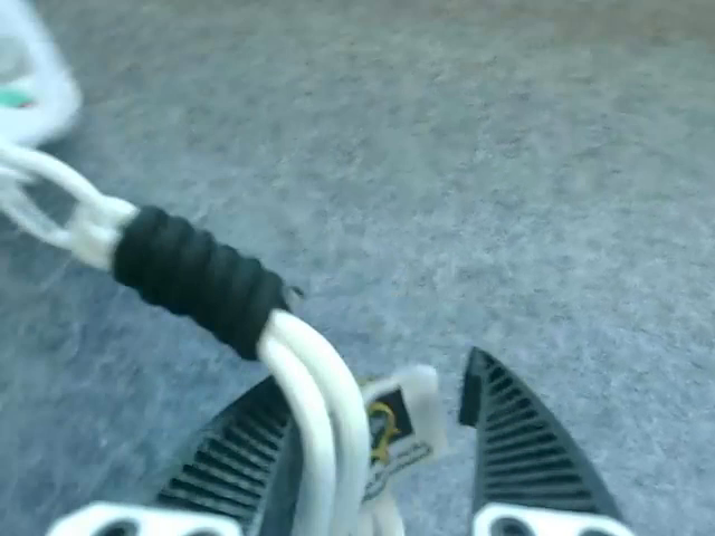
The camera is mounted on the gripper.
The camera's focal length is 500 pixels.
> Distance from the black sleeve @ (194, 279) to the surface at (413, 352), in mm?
117 mm.
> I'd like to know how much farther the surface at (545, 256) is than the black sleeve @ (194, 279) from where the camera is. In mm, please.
131 mm.
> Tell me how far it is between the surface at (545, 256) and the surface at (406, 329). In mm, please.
77 mm.
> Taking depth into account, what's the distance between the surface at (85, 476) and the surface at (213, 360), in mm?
56 mm.
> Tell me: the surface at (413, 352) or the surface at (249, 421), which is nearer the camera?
The surface at (249, 421).
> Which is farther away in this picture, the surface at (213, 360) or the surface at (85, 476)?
The surface at (213, 360).
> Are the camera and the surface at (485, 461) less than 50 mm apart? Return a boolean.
False
